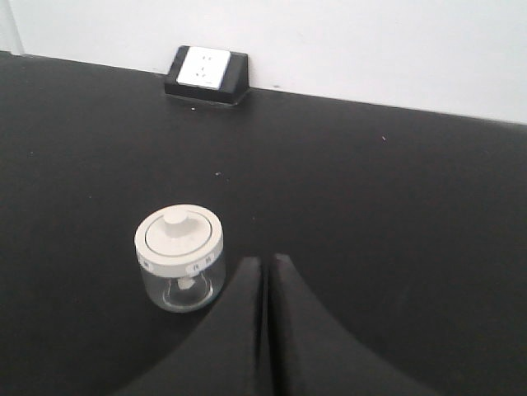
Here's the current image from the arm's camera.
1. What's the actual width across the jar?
Around 0.073m, I'd say.
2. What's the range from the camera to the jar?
About 0.365m.
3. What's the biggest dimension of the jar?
It comes to about 0.103m.
